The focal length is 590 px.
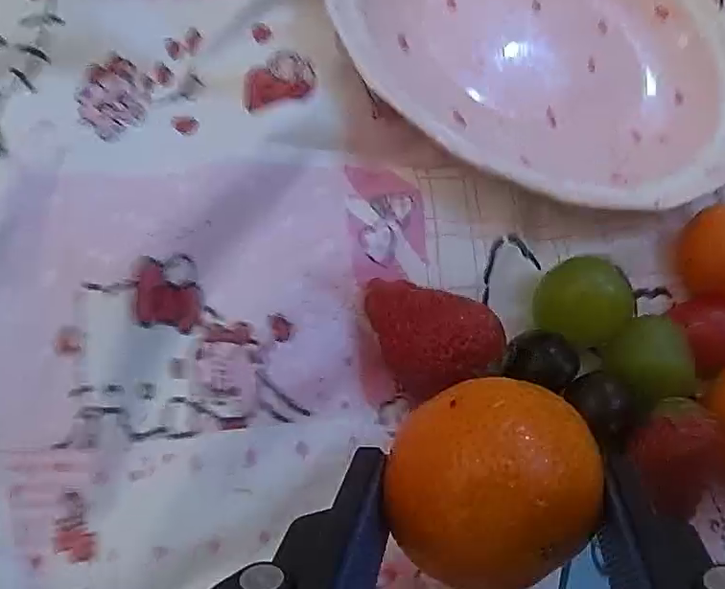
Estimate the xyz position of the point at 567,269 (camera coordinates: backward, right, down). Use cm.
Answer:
(-18.1, 6.5, -0.8)

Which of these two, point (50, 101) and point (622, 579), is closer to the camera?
point (622, 579)

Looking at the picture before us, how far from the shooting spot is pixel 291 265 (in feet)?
0.600

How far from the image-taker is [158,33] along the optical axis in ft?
0.688

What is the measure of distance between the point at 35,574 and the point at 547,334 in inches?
6.96

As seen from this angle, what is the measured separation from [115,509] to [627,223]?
0.201 meters

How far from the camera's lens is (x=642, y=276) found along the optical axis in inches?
8.04

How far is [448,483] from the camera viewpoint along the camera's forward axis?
0.092m

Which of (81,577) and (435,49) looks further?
(435,49)

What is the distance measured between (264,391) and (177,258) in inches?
1.86

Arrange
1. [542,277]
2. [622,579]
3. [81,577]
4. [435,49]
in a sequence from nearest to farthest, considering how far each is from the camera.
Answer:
1. [622,579]
2. [81,577]
3. [542,277]
4. [435,49]

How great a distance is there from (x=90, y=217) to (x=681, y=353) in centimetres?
19.0

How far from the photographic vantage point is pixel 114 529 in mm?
151

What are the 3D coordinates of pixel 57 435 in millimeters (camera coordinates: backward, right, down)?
(-154, -92, 39)

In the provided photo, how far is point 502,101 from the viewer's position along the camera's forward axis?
0.743ft

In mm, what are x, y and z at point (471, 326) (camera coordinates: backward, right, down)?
(-169, 32, 9)

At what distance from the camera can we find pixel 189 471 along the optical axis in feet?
0.519

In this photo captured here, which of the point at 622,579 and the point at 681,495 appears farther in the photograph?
the point at 681,495

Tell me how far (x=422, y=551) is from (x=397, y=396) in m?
0.084

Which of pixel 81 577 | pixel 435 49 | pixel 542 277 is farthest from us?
pixel 435 49

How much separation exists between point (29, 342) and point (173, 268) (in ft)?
0.167

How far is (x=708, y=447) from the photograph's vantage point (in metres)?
0.147

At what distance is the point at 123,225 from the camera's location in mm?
171
